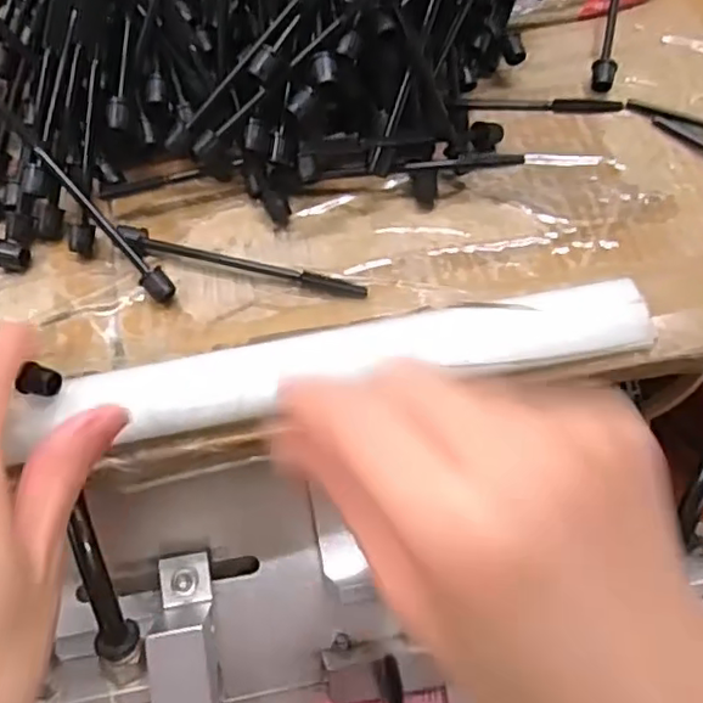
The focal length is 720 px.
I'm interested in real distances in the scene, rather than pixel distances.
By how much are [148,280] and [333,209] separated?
0.081 m

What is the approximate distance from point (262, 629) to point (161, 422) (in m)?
0.124

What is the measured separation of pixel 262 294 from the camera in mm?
276

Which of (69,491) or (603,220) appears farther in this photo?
(603,220)

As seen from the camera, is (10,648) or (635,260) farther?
(635,260)

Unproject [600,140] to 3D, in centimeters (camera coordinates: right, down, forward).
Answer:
(10.8, -9.2, 31.3)

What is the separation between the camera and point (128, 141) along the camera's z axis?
29.7 centimetres

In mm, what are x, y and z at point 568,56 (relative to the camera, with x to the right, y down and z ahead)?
(102, -138, 335)

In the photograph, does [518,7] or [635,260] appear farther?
[518,7]

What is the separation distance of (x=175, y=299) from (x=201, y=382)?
46 millimetres

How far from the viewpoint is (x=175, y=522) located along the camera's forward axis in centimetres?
31.5

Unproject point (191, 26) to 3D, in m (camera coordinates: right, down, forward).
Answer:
(-0.063, -0.129, 0.279)

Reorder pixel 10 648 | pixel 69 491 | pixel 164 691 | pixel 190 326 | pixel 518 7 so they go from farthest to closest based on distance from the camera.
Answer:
pixel 518 7, pixel 190 326, pixel 164 691, pixel 69 491, pixel 10 648

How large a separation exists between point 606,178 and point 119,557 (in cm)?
26.1

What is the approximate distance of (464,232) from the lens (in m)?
0.289

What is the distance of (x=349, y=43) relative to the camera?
0.259 metres

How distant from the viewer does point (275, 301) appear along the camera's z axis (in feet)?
0.900

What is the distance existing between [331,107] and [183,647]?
0.216 meters

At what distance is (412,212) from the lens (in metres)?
0.294

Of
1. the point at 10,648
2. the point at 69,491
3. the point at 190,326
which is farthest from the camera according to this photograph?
the point at 190,326

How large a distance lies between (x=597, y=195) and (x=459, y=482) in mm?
199

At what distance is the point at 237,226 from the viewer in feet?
0.953

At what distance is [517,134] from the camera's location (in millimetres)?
313
